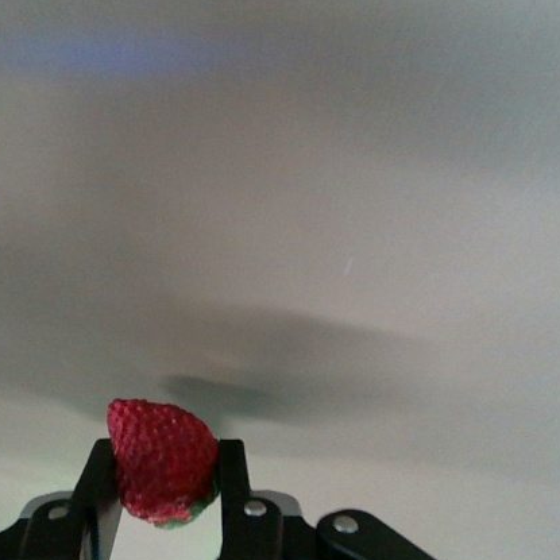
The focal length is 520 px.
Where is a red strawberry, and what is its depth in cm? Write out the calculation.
Pixel: (166, 450)
Edges: (162, 404), (162, 525)
Apparent size = 525 - 404 = 121 px
Actual size ~ 3.1 cm
Depth = focal length * actual size / apparent size = 520 * 3.1 / 121 = 13.3 cm
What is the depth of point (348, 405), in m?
0.16
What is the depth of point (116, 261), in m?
0.14
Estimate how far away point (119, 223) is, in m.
0.13
